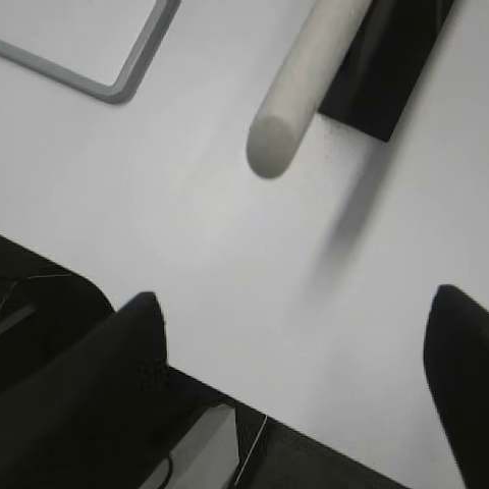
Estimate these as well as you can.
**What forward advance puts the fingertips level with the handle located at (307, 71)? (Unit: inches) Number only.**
3.2

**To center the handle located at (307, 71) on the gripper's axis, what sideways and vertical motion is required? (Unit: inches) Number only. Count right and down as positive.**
0.2, -2.0

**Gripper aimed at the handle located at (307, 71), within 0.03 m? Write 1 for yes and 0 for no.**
0

